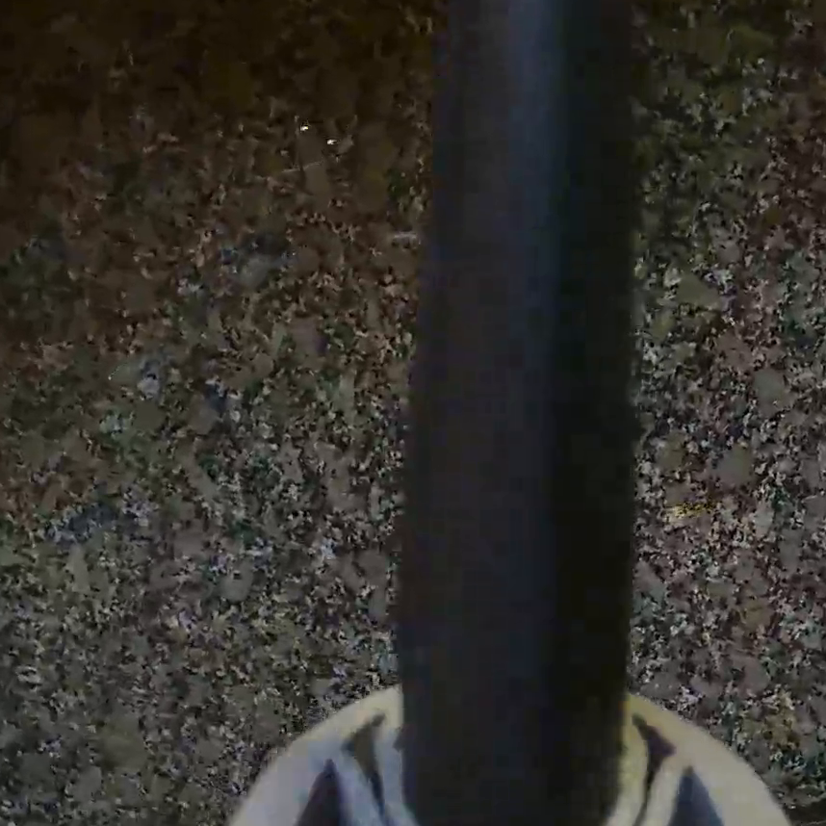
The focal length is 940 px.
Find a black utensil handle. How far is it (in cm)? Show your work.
Location: (519, 463)
Edge pixels: (411, 385), (629, 396)
Apparent span = √((629 − 411)² + (396 − 385)²) = 218 px
Physical span ≈ 2.0 cm
Depth = focal length × physical span / apparent span = 940 × 2.0 / 218 = 8.6 cm
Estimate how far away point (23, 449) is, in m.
0.48
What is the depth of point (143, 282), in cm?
46.1
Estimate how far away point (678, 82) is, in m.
0.44
